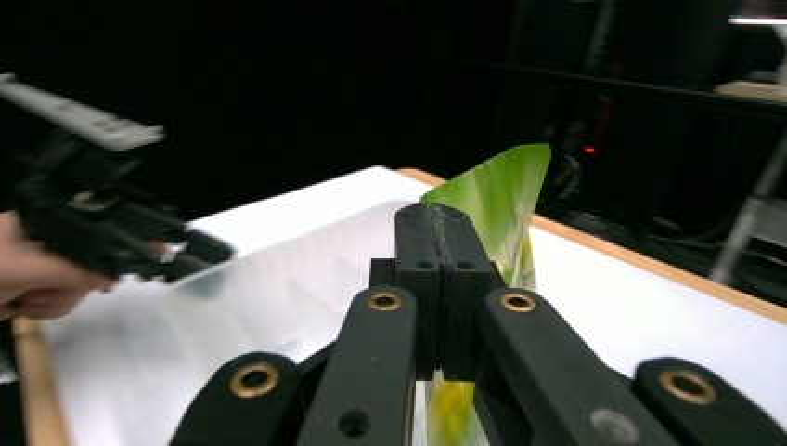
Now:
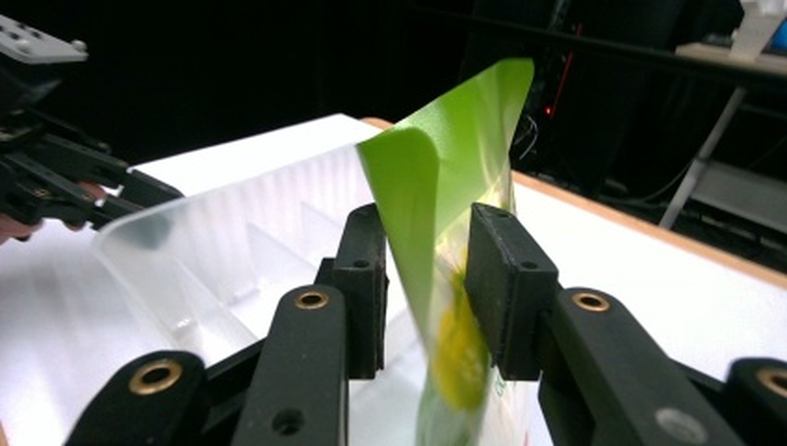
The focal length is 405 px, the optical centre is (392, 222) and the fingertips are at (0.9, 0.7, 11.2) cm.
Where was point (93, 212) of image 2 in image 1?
[160, 268]
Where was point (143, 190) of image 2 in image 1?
[201, 250]
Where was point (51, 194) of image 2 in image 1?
[129, 254]
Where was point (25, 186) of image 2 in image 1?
[109, 249]
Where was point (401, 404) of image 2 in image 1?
out of view
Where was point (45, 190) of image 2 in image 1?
[125, 251]
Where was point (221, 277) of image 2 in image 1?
[266, 329]
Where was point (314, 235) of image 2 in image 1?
[347, 288]
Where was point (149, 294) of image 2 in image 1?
[204, 344]
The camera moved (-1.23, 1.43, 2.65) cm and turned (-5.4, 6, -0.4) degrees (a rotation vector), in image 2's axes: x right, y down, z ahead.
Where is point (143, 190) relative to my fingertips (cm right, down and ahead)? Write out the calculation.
In image 1: (201, 250)
Lens distortion: small
Corrected for the turn = (201, 250) rotated by (5.4, -6, 0.4) degrees = (147, 211)
Parallax in y = 211 - 190 = 21 px
Pixels from centre = 211 - 222 = -11 px
Depth = (focal length * move down - pixels from centre * move ahead) / parallax = (405 * 1.43 - (-11) * 2.65) / 21 = (579.15 - (-29.15)) / 21 = 608.3 / 21 = 29.0 cm
Right of the camera: about -18.0 cm
Down from the camera: about -2.3 cm
From the fingertips = (right, down, depth) - fingertips = (-18.0, -2.3, 29.0) - (0.9, 0.7, 11.2) = (-18.9, -3.0, 17.8) cm
Between the fingers? no
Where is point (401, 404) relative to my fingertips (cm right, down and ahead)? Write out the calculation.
In image 1: out of view, so can't triangulate
Depth by eye: about 24.6 cm
Right of the camera = (x - centre x) * depth / focal length = (401 - 392) * 24.6 / 405 = 0.5 cm
Down from the camera = (y - centre y) * depth / focal length = (404 - 222) * 24.6 / 405 = 11.1 cm
From the fingertips = (right, down, depth) - fingertips = (0.5, 11.1, 24.6) - (0.9, 0.7, 11.2) = (-0.4, 10.4, 13.4) cm
Between the fingers? no
